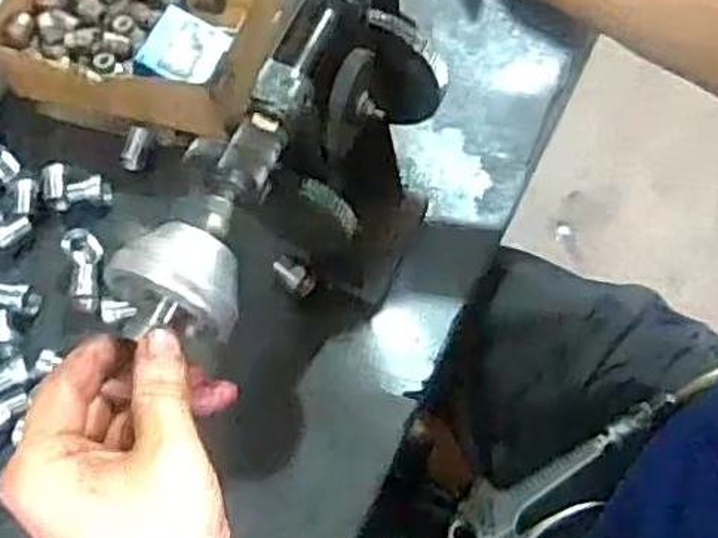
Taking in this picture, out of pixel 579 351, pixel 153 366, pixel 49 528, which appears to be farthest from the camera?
pixel 579 351

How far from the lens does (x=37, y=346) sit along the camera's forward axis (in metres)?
0.505

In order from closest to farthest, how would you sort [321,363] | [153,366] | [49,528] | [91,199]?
1. [49,528]
2. [153,366]
3. [321,363]
4. [91,199]

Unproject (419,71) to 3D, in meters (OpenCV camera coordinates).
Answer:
(0.032, -0.102, 0.451)

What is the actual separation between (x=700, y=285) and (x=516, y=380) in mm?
706

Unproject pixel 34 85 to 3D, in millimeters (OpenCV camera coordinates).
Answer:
(-215, -120, 576)

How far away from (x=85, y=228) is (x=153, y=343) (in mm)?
244

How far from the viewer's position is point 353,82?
411 millimetres

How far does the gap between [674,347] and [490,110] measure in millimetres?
222

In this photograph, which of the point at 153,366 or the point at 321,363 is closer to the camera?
the point at 153,366

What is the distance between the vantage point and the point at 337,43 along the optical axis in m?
0.437

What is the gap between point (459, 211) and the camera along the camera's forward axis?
1.780 feet

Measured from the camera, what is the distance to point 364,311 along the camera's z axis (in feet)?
1.648

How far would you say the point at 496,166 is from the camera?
55.9cm

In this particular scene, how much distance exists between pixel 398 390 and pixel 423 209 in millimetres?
124

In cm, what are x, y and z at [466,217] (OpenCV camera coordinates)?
(6.9, -3.2, 54.1)

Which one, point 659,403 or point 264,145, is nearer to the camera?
point 264,145

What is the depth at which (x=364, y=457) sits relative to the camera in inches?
18.18

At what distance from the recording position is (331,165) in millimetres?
432

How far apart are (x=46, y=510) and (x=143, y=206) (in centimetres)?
30.6

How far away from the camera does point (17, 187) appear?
550 mm

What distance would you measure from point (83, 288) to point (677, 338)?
16.68 inches

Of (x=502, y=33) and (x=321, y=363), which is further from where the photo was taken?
(x=502, y=33)
